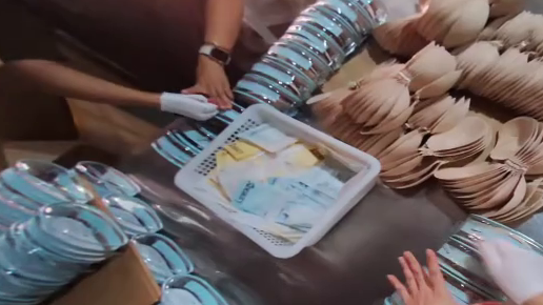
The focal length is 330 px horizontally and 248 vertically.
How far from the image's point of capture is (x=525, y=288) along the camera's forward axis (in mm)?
304

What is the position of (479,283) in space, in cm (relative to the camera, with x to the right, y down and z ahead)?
(30.1, 25.9, 41.3)

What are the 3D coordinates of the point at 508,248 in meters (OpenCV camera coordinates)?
(0.306, 0.162, 0.362)

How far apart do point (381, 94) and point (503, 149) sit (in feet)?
0.900

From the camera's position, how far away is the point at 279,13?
6.231 feet

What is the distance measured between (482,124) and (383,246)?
39.3 cm

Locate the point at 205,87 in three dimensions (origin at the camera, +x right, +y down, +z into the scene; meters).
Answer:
(-0.133, -0.187, 0.972)

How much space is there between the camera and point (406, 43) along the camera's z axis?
0.800 meters

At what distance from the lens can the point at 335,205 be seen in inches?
25.36

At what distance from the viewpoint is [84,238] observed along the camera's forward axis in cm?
88.5

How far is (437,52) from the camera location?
0.636 meters

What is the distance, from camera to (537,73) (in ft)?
1.883

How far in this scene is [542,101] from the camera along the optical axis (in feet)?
1.756

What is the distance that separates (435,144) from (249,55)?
0.640 meters

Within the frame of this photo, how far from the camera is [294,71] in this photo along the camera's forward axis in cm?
94.6
